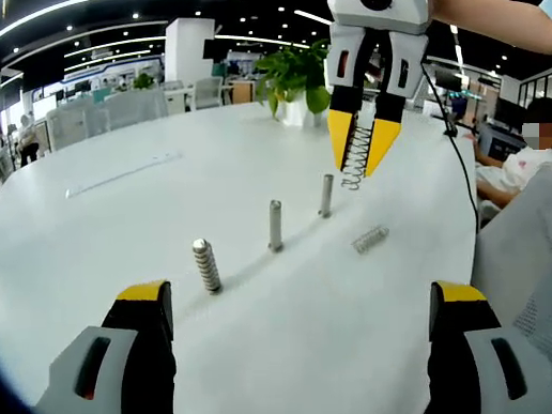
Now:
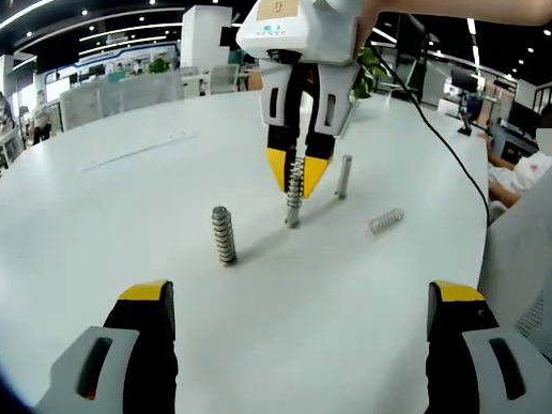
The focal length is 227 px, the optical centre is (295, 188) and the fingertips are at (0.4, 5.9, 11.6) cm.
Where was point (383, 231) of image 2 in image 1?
[368, 248]
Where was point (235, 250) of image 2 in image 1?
[219, 279]
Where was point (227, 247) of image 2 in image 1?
[210, 277]
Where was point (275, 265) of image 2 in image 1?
[261, 289]
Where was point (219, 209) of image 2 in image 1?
[200, 242]
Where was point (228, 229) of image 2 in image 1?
[210, 261]
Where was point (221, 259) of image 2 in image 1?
[207, 288]
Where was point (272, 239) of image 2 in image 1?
[256, 264]
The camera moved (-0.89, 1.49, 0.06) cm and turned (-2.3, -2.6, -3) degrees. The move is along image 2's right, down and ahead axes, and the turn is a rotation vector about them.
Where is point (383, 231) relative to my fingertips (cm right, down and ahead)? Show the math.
In image 1: (368, 248)
Lens distortion: too large to triangulate
Estimated depth ≈ 24.4 cm
Right of the camera ≈ 10.0 cm
Down from the camera ≈ 4.9 cm
Offset = (right, down, depth) − fingertips = (10.0, 4.9, 24.4) − (0.4, 5.9, 11.6) = (9.6, -1.0, 12.8) cm
Between the fingers? no
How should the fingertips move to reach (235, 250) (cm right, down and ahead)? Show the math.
In image 1: (219, 279)
Lens distortion: too large to triangulate
Estimated depth ≈ 19.2 cm
Right of the camera ≈ -5.3 cm
Down from the camera ≈ 5.6 cm
Offset = (right, down, depth) − fingertips = (-5.3, 5.6, 19.2) − (0.4, 5.9, 11.6) = (-5.7, -0.3, 7.6) cm
Between the fingers? no
